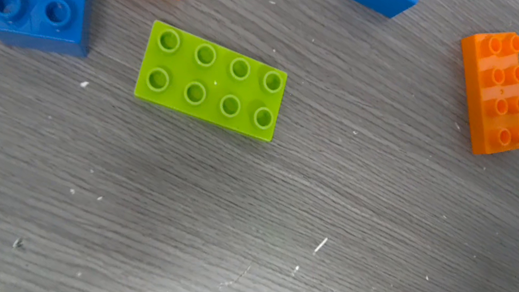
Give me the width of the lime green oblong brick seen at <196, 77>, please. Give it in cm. 3.1 centimeters
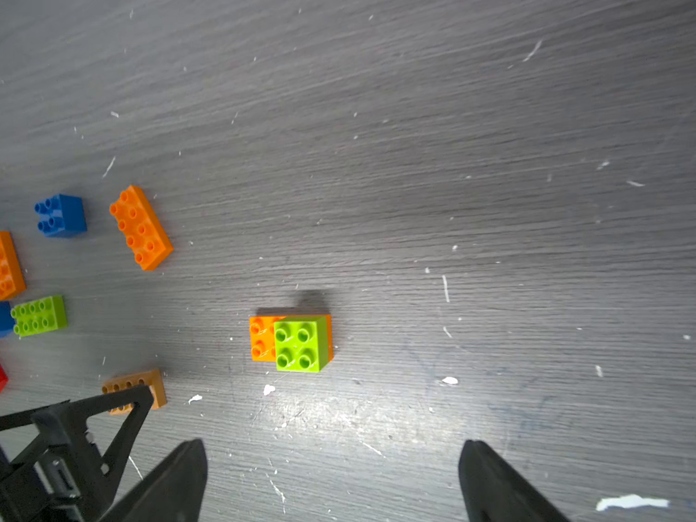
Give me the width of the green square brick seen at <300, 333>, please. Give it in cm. 3.5 centimeters
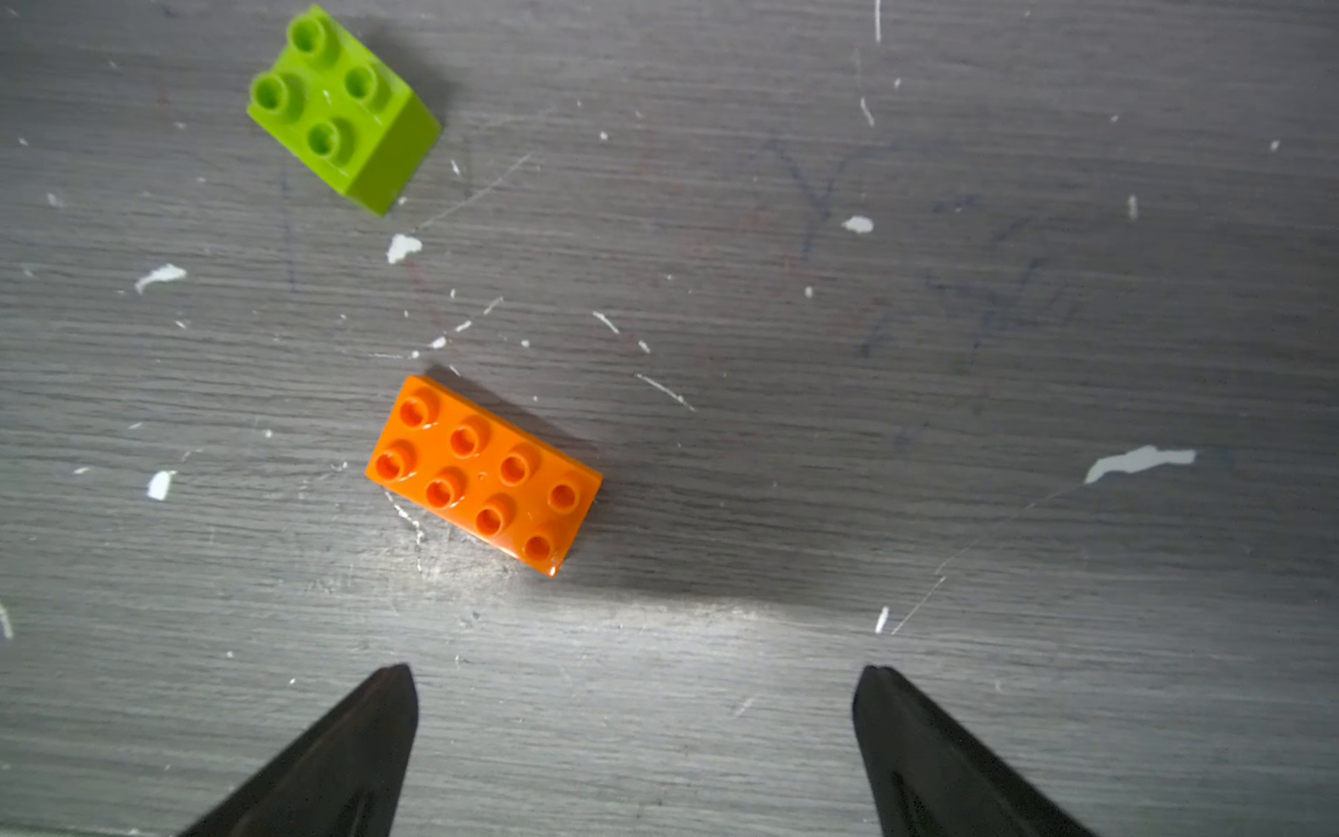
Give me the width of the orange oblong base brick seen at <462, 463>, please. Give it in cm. 3.1 centimeters
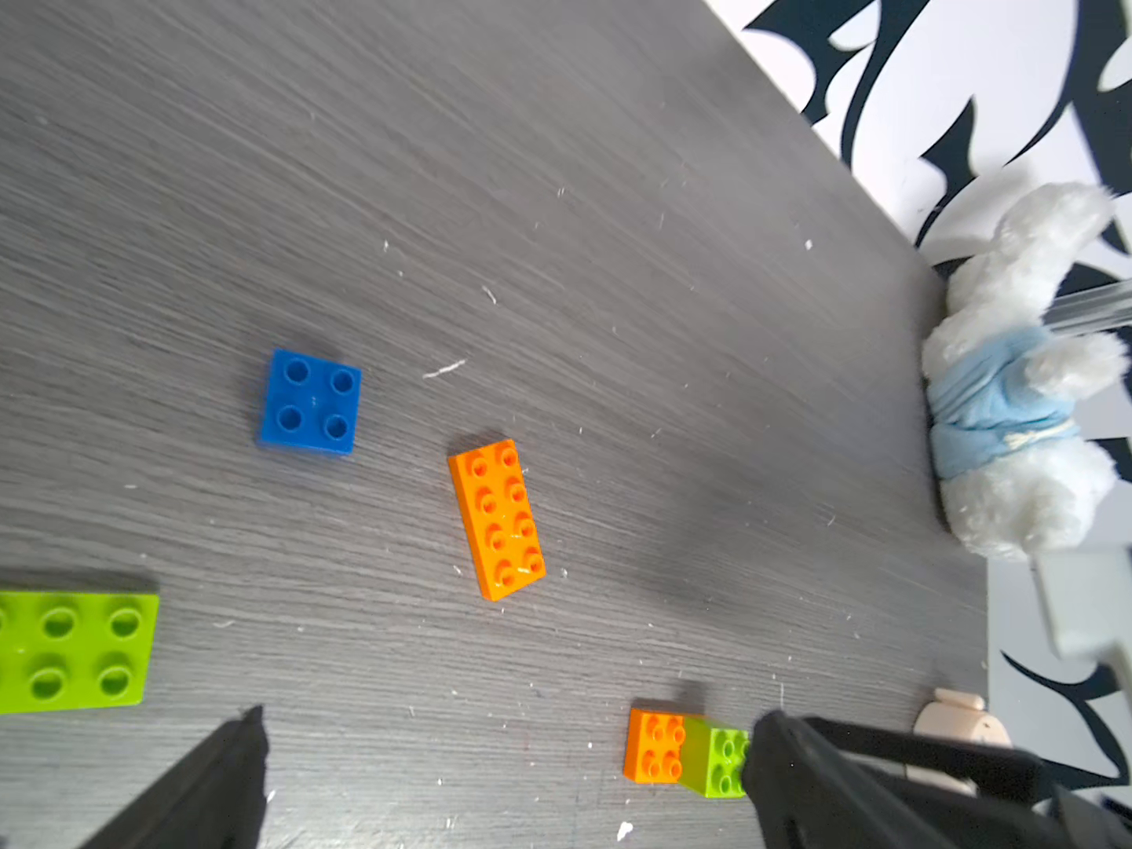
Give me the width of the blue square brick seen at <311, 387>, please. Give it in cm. 3.2 centimeters
